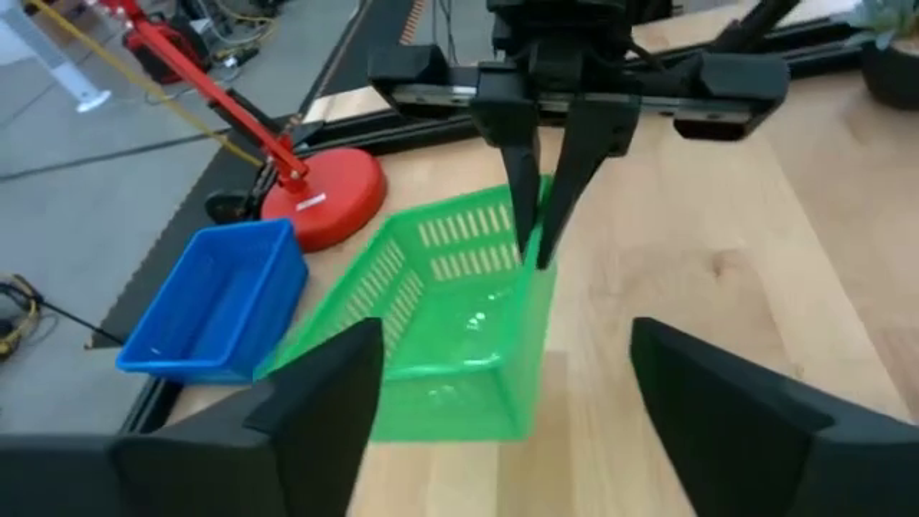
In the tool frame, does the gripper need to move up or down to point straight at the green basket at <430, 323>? down
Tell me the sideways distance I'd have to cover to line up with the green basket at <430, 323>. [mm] 31 mm left
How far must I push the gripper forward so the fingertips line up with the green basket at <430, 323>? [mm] 162 mm
